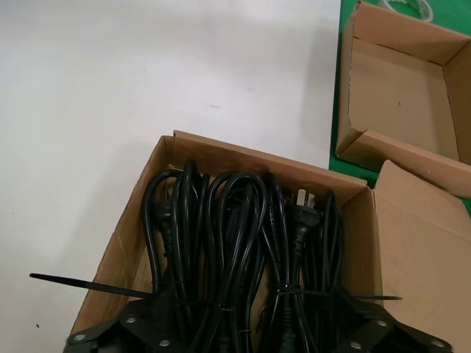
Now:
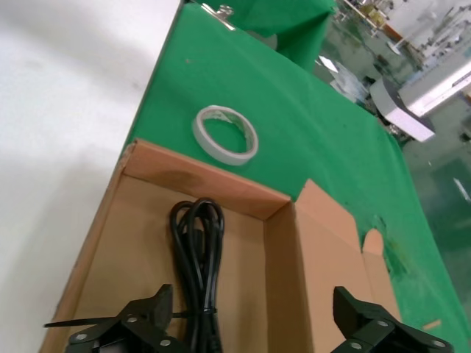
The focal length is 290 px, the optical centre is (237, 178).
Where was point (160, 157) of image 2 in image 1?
[374, 12]
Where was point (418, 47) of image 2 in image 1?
out of view
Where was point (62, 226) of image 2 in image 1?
[322, 56]
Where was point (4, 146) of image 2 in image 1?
[284, 19]
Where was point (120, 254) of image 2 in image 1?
[354, 72]
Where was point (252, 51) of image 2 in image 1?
out of view
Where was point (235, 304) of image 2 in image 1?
[428, 108]
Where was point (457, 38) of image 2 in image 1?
out of view
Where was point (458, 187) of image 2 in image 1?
out of view
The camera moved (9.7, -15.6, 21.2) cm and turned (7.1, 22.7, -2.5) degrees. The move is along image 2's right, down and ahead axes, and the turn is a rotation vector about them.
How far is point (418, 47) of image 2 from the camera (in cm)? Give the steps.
Same point in image 1: out of view, so can't triangulate
Estimated depth ≈ 488.0 cm
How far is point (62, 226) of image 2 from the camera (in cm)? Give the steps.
Same point in image 1: (322, 56)
Lens distortion: small
With the camera's turn undone = (322, 56) rotated by (-7.1, -22.7, 2.5) degrees = (208, 101)
Shift in x = 208 - 62 = 146 px
Pixels from centre = 208 - 237 = -29 px
Depth = (focal length · move right - pixels from centre · move ahead) / shift = (290 · 9.7 - (-29) · 21.2) / 146 = (2813 - (-614.8)) / 146 = 3427.8 / 146 = 23.5 cm
